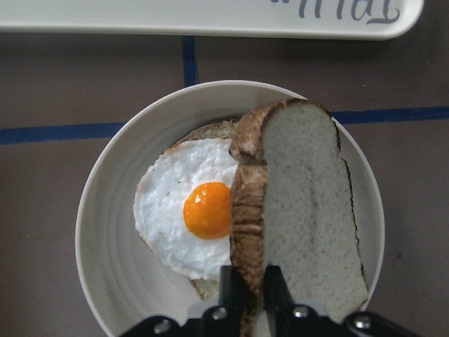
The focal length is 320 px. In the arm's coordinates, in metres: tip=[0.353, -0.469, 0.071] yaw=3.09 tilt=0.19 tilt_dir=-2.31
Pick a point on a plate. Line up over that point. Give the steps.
Plate: pixel (128, 287)
Going straight down, the gripper lands at: (250, 288)
Offset right in the image ≈ -0.068 m
Offset up in the image ≈ -0.015 m
Image right, in the arm's axes = (cos(yaw), sin(yaw)) = (cos(3.09), sin(3.09)) = (-0.999, 0.052)
Image up, in the arm's axes = (-sin(yaw), cos(yaw)) = (-0.052, -0.999)
Move = offset right * image right + offset up * image up = -0.068 * (-0.999, 0.052) + (-0.015) * (-0.052, -0.999) = (0.069, 0.011) m
Goal = tip + move = (0.353, -0.469) + (0.069, 0.011) = (0.422, -0.458) m
Distance to move = sqrt(0.069^2 + 0.011^2) = 0.070 m
Already lined up (within 0.02 m)? 0.070 >= 0.02, so no
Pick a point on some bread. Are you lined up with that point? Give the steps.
Bread: pixel (293, 222)
Going straight down, the gripper lands at: (250, 288)
Offset right in the image ≈ 0.018 m
Offset up in the image ≈ 0.033 m
Image right, in the arm's axes = (cos(yaw), sin(yaw)) = (cos(3.09), sin(3.09)) = (-0.999, 0.052)
Image up, in the arm's axes = (-sin(yaw), cos(yaw)) = (-0.052, -0.999)
Move = offset right * image right + offset up * image up = 0.018 * (-0.999, 0.052) + 0.033 * (-0.052, -0.999) = (-0.020, -0.032) m
Goal = tip + move = (0.353, -0.469) + (-0.020, -0.032) = (0.333, -0.501) m
Distance to move = sqrt((-0.020)^2 + (-0.032)^2) = 0.038 m
Lined up (within 0.02 m)? 0.038 >= 0.02, so no
